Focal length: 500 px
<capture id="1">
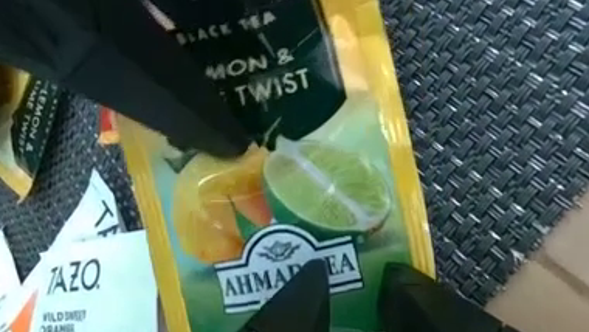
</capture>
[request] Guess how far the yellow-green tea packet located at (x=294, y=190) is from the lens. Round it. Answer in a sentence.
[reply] The camera is separated from the yellow-green tea packet located at (x=294, y=190) by 4 in.
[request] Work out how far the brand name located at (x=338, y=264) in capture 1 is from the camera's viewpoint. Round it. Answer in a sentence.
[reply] Looking through the camera, the brand name located at (x=338, y=264) in capture 1 is about 4 in away.
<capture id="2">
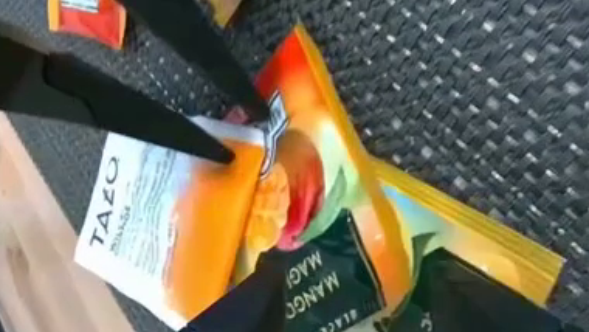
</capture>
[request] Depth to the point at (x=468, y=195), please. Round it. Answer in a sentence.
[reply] In this image, the depth of the point at (x=468, y=195) is roughly 4 in.
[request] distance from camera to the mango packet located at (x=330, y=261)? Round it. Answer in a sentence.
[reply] The mango packet located at (x=330, y=261) has a depth from the camera of 5 in.
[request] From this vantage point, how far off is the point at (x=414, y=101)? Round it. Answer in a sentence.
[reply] The camera is separated from the point at (x=414, y=101) by 5 in.
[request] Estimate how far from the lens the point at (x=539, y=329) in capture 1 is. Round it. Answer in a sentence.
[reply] From the lens, the point at (x=539, y=329) in capture 1 is about 3 in away.
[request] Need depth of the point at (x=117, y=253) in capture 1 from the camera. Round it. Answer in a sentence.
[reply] The estimated depth of the point at (x=117, y=253) in capture 1 from the camera is 6 in.
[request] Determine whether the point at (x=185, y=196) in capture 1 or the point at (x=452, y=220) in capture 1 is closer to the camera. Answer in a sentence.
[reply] Of the point at (x=185, y=196) in capture 1 and the point at (x=452, y=220) in capture 1, the one in front from the camera's view is the point at (x=452, y=220) in capture 1.
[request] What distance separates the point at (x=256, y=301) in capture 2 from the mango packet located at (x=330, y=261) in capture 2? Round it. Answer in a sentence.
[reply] The distance from the point at (x=256, y=301) in capture 2 to the mango packet located at (x=330, y=261) in capture 2 is 2 in.
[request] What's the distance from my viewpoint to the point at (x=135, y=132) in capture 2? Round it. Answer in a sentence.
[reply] The picture puts the point at (x=135, y=132) in capture 2 at a depth of 5 in.
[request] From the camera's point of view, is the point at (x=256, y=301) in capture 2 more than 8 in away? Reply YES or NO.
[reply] NO
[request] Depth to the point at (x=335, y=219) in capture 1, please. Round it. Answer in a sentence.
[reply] The z-distance from the camera to the point at (x=335, y=219) in capture 1 is 4 in.
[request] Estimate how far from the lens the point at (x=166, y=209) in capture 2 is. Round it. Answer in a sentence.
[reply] Relative to the camera, the point at (x=166, y=209) in capture 2 sits at a depth of 6 in.
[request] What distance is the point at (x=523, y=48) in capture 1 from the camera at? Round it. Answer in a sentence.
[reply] The range from the camera to the point at (x=523, y=48) in capture 1 is 3 in.
